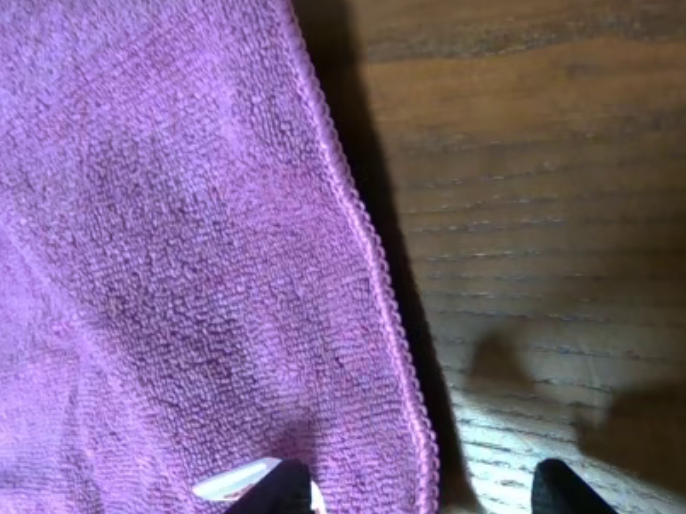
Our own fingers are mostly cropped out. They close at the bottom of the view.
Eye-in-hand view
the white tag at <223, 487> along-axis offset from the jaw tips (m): 0.029
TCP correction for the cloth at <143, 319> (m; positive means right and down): [-0.066, -0.011]
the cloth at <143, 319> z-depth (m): 0.134
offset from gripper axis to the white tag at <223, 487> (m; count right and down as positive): [-0.046, 0.024]
